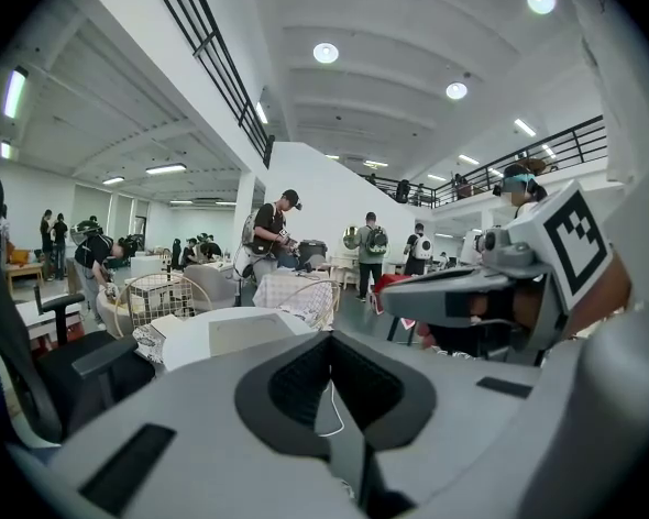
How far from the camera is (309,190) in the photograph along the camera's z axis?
385.3 cm

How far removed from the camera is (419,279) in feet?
0.513

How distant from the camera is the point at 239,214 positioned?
3001 mm

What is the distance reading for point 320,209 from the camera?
387.7 cm

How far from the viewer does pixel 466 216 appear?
4.296 meters

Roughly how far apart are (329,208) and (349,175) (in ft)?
3.366

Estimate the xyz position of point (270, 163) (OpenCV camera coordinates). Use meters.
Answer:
(-1.428, -2.483, 3.820)

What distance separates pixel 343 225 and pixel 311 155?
2030mm

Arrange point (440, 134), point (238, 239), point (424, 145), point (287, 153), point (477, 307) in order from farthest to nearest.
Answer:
point (424, 145) > point (440, 134) > point (287, 153) > point (238, 239) > point (477, 307)

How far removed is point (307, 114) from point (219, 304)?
273.56 inches

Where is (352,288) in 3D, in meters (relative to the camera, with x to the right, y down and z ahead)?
(0.678, 0.714, 3.978)

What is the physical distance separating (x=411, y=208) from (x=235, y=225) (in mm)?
5583

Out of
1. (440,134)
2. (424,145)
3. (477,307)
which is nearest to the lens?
(477,307)

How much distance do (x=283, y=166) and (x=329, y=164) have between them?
1182mm

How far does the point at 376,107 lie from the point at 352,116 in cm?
96.5

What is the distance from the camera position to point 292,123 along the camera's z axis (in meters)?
4.992

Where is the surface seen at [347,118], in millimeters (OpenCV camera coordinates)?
(818, -5326, 5029)

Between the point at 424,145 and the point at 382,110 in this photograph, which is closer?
the point at 382,110

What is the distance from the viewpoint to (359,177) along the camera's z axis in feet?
12.757

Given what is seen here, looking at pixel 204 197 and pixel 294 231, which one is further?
pixel 204 197

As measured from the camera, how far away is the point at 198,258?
375.6 centimetres

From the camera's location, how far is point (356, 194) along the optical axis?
12.812ft

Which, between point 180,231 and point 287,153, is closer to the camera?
point 287,153
